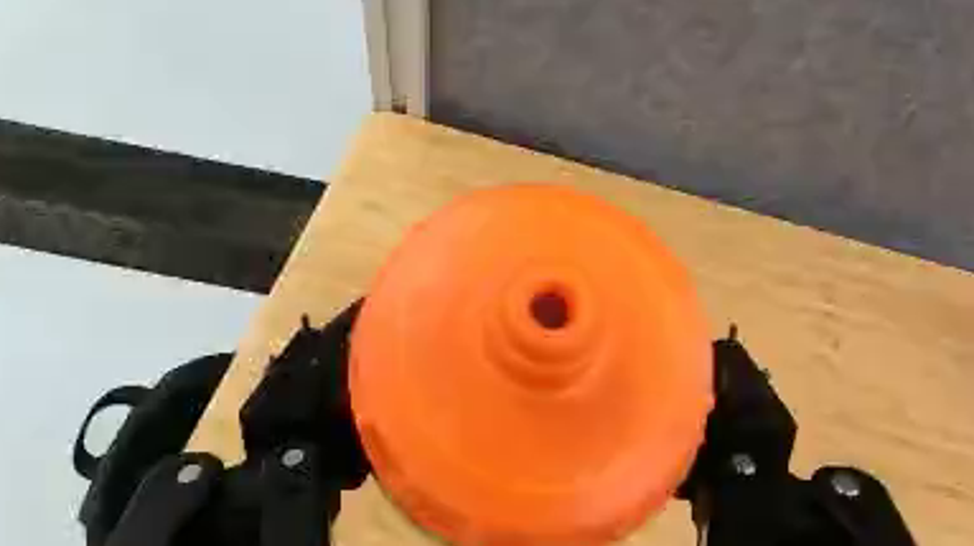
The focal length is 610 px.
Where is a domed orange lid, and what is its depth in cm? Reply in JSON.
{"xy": [530, 379], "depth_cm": 10.2}
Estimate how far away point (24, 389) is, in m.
0.995
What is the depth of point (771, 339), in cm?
42.1
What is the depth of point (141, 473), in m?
0.604
